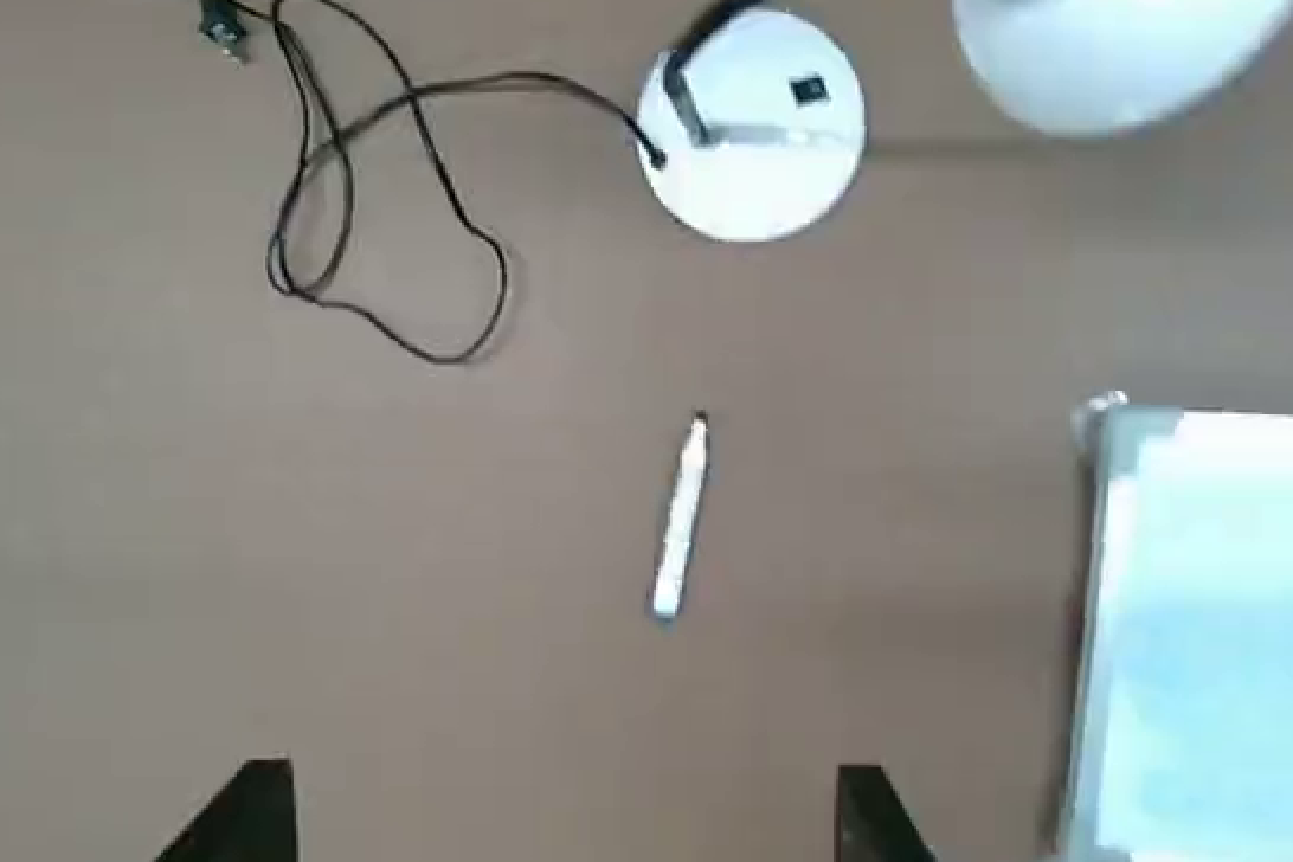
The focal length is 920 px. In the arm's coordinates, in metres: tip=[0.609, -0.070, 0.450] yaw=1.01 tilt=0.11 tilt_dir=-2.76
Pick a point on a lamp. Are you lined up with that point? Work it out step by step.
Lamp: pixel (1102, 10)
Going straight down, the gripper lands at: (678, 515)
Gap right in the picture: about 0.148 m
Gap up in the picture: about 0.191 m
Picture right, in the arm's axes = (cos(yaw), sin(yaw)) = (cos(1.01), sin(1.01)) = (0.532, 0.847)
Picture up, in the arm's axes = (-sin(yaw), cos(yaw)) = (-0.847, 0.532)
Move = gap right * picture right + gap up * picture up = 0.148 * (0.532, 0.847) + 0.191 * (-0.847, 0.532) = (-0.083, 0.227) m
Goal = tip + move = (0.609, -0.070) + (-0.083, 0.227) = (0.526, 0.157) m
Length of the move = sqrt((-0.083)^2 + 0.227^2) = 0.242 m
Lined up (within 0.02 m)? 0.242 >= 0.02, so no
